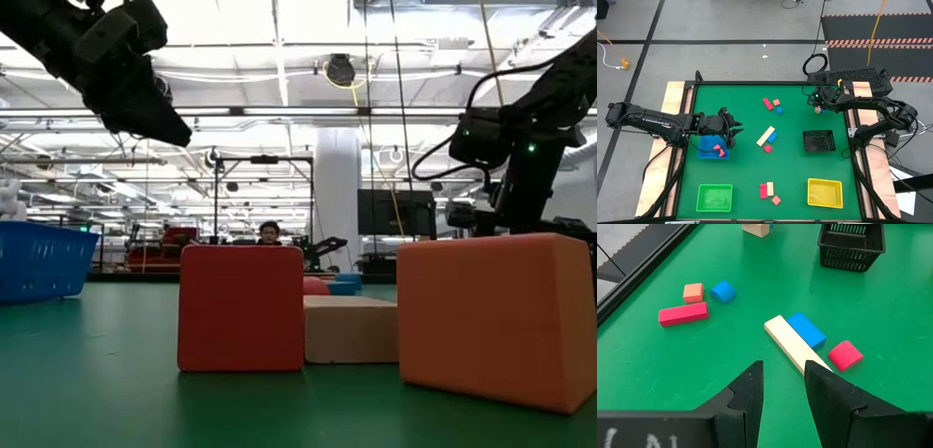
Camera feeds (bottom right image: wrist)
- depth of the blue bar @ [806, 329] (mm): 291
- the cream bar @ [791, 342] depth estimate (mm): 278
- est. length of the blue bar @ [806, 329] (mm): 61
